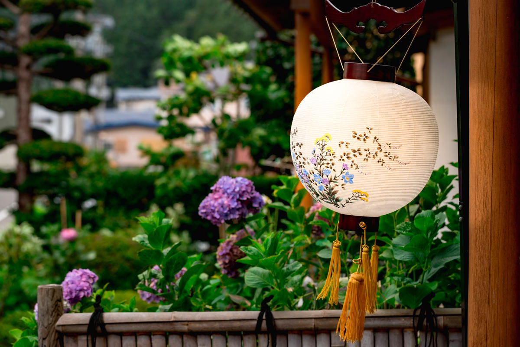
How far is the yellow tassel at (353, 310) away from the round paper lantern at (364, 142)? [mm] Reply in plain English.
The direct distance between the yellow tassel at (353, 310) and the round paper lantern at (364, 142) works out to 375 millimeters.
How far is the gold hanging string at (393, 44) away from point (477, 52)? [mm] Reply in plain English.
The direct distance between the gold hanging string at (393, 44) and point (477, 52) works out to 203 millimeters.
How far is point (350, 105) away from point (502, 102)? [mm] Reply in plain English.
The direct distance between point (350, 105) and point (502, 102) works out to 357 millimeters.
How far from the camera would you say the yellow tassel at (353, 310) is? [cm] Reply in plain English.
The camera is separated from the yellow tassel at (353, 310) by 160.7 centimeters.
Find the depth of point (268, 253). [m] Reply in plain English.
From where the picture was taken, point (268, 253) is about 1.867 meters away.
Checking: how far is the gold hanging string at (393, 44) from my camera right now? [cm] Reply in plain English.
From the lens, the gold hanging string at (393, 44) is about 154.0 centimeters away.
